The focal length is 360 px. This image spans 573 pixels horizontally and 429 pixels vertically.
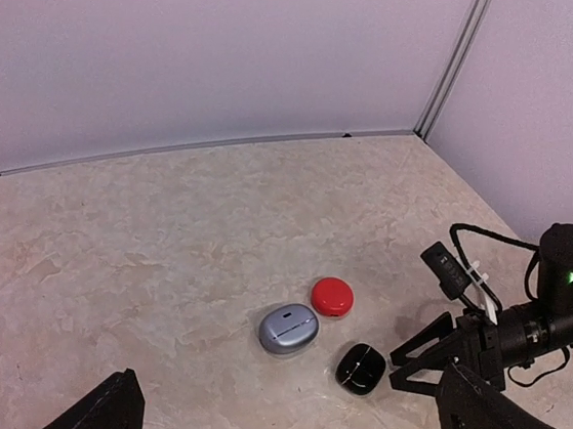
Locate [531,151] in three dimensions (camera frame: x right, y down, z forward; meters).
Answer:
(0.516, -0.134, 0.636)

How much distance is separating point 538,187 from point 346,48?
488 mm

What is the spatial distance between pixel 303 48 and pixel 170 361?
516 mm

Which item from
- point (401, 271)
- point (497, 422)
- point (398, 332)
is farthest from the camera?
point (401, 271)

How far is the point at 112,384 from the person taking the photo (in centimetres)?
8.2

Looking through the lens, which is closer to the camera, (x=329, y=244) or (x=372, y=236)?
(x=329, y=244)

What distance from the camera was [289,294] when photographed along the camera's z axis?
411mm

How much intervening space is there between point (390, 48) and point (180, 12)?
0.416 metres

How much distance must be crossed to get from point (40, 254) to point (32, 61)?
0.861 ft

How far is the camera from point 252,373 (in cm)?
33.0

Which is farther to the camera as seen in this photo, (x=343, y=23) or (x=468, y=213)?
(x=468, y=213)

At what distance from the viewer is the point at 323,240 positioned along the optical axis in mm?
489

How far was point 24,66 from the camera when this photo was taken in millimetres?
375

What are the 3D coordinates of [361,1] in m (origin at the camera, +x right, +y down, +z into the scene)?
(0.131, -0.371, 0.548)

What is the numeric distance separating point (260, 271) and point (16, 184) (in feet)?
1.228

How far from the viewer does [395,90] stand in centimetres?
74.3

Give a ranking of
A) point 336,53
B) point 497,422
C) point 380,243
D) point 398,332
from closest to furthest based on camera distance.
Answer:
point 497,422
point 398,332
point 380,243
point 336,53

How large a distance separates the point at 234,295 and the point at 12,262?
27.0 centimetres

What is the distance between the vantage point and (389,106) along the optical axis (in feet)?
2.539

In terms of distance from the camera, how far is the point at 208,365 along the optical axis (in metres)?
0.325

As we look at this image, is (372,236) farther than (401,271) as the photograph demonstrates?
Yes

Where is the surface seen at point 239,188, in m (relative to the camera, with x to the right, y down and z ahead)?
(-0.069, -0.037, 0.524)

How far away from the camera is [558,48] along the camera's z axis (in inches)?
20.65
